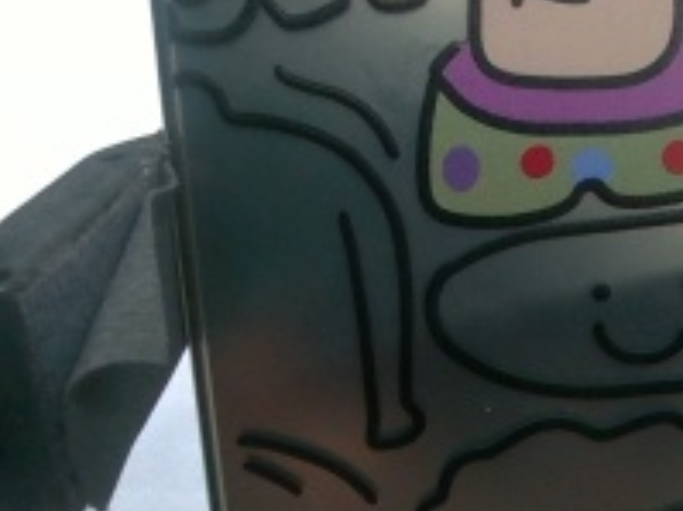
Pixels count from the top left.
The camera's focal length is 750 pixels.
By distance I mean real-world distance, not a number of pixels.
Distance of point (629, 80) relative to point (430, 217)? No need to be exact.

1 inch.

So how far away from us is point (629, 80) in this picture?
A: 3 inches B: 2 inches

A

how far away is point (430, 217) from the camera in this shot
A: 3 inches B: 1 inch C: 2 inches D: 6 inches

A

